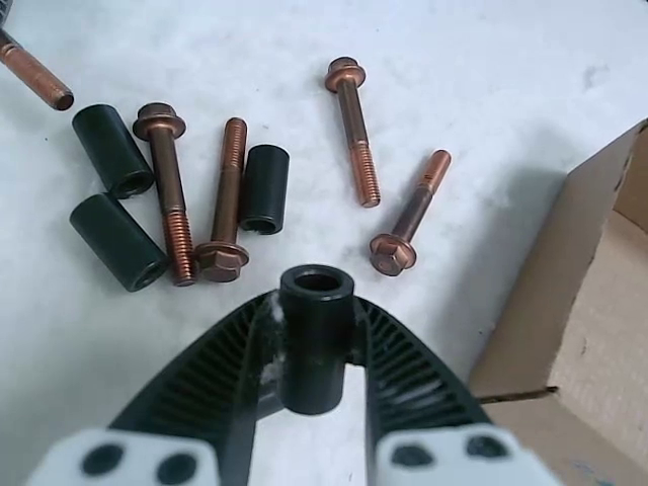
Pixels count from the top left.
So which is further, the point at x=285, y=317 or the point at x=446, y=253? the point at x=446, y=253
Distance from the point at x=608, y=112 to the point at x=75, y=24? 306 millimeters
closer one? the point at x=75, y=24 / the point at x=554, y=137 the point at x=75, y=24
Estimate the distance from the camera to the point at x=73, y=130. 193 millimeters
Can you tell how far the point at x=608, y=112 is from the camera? 291 millimeters
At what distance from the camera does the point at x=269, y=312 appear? 116 millimeters
